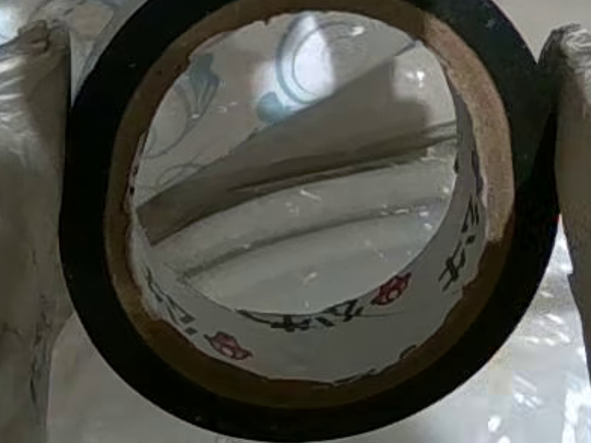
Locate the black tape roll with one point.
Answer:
(532,176)

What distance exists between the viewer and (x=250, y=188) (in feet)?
0.73

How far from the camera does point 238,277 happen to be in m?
0.22

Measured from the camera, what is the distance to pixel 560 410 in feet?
0.76

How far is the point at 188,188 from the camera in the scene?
0.729 feet

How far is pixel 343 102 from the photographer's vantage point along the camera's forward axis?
0.22m

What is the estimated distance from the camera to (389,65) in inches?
8.44

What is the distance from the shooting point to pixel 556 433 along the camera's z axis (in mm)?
232
